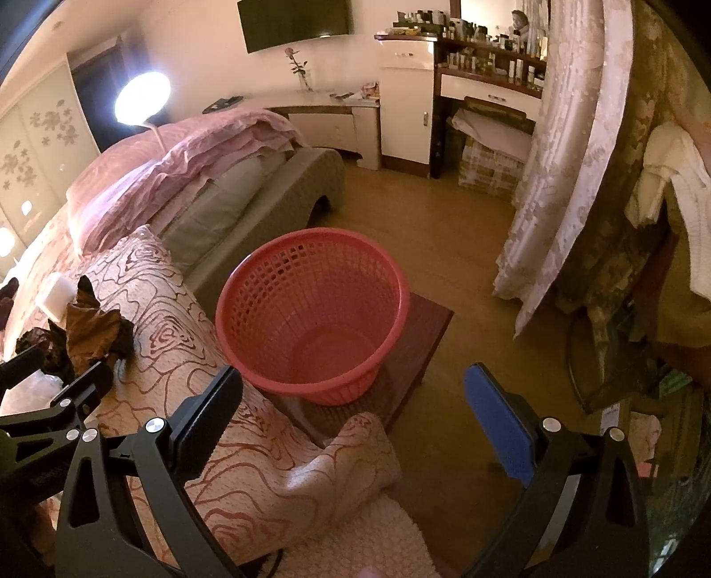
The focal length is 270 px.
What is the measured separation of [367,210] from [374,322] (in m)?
0.946

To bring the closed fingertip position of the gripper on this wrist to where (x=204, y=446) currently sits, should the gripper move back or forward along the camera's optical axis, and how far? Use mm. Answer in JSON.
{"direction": "back", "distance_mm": 60}

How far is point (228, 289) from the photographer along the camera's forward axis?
0.293 metres

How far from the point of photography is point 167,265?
0.313 metres

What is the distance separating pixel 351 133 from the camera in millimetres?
1349

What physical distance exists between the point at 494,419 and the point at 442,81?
1.330 meters

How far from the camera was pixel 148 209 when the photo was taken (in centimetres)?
58.5

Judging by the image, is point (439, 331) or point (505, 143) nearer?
point (439, 331)

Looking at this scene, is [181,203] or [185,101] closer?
[181,203]

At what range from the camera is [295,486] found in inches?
5.70

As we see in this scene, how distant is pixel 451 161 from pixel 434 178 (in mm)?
169

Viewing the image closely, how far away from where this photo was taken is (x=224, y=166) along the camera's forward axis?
754mm

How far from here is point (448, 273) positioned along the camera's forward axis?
96.2cm

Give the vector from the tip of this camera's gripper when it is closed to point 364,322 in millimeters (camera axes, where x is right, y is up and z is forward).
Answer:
(17, -9, 285)

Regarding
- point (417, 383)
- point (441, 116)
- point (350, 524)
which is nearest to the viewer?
point (350, 524)

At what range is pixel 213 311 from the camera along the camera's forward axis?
2.559 feet

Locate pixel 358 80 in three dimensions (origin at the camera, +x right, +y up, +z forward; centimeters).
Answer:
(3.6, 138.5, 138.9)

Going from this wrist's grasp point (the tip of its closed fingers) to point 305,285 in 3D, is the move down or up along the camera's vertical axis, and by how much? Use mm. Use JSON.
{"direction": "up", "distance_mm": 47}

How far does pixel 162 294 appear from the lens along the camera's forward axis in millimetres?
248

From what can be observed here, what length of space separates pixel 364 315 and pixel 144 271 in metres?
0.313

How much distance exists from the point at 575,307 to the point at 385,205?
94.0cm

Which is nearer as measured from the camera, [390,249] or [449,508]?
[449,508]

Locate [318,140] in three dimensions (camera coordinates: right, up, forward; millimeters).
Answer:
(-211, 932, 1481)

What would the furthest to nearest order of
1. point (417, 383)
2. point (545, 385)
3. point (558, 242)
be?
point (545, 385) > point (558, 242) > point (417, 383)

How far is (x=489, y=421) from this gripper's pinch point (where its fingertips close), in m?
0.068

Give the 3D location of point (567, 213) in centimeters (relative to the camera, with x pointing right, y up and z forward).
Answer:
(48.1, 17.9, 45.4)

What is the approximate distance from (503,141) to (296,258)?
1262 mm
